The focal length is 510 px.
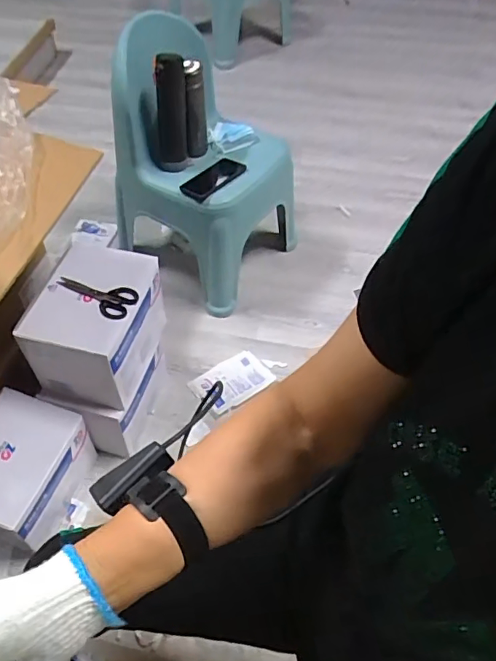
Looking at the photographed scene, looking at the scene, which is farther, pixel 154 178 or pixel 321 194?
pixel 321 194

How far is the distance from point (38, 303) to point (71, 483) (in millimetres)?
415

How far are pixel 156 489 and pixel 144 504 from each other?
14 millimetres

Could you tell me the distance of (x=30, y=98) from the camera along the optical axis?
1.18m

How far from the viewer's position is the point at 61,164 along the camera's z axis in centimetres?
97.5

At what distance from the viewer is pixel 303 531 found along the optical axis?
0.50 m

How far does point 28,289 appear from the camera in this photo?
114.5 centimetres

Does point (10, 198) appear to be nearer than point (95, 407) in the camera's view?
Yes

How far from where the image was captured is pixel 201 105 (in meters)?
1.39

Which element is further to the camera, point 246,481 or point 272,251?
point 272,251

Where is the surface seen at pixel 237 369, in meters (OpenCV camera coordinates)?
(-0.033, 0.113, 1.340)

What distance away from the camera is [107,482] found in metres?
0.39

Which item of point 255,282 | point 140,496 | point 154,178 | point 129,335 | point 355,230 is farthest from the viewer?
point 355,230

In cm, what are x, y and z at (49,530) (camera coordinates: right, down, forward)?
(-42.6, 42.9, 98.8)

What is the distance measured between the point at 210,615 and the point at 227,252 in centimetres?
103.1

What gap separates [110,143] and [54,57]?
0.57m

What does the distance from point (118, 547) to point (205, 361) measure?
1.02m

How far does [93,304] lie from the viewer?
98.4 cm

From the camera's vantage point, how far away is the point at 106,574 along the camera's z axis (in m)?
0.31

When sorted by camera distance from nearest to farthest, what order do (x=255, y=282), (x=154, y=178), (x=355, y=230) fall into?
(x=154, y=178)
(x=255, y=282)
(x=355, y=230)

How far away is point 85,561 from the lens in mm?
317

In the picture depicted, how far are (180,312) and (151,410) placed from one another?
0.35 m

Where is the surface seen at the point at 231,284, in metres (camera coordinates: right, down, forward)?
(-0.056, -0.116, 1.464)
